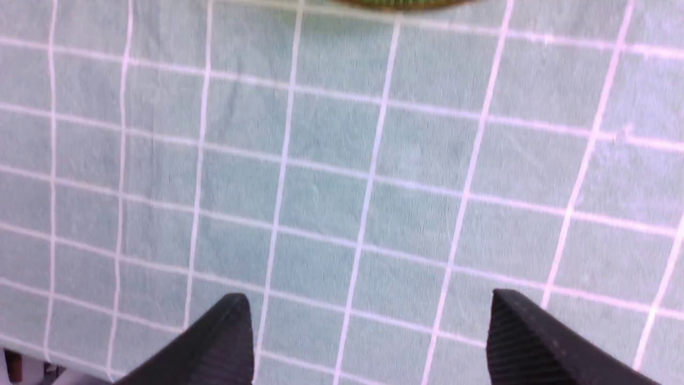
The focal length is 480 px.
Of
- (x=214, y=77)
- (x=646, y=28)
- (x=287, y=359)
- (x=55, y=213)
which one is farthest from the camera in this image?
(x=55, y=213)

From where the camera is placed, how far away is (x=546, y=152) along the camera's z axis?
0.718 feet

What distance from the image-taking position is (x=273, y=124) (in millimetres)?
249

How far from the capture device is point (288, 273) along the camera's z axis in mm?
264

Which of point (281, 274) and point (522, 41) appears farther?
point (281, 274)

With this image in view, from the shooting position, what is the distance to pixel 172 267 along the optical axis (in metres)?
0.283

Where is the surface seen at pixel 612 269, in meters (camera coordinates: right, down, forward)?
(0.118, 0.031, 0.221)

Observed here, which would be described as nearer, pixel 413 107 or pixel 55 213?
pixel 413 107

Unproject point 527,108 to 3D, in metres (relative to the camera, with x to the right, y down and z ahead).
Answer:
(0.078, -0.042, 0.218)

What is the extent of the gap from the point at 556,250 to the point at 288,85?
152 mm

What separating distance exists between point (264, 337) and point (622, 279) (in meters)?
0.186

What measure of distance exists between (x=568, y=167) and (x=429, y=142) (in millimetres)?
63

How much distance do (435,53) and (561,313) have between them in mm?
136

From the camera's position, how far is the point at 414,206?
0.239 metres

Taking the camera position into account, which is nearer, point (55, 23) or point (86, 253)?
point (55, 23)

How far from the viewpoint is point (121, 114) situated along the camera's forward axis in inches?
10.61

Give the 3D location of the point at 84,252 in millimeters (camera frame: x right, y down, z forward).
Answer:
(-163, 31, 297)

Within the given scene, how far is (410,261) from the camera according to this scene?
245 mm

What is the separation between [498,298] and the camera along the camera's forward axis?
109 millimetres

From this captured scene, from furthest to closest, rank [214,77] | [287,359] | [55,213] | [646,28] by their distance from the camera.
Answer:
[55,213]
[287,359]
[214,77]
[646,28]

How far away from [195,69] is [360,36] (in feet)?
0.293

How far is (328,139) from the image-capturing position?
243mm

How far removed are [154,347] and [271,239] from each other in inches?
4.22
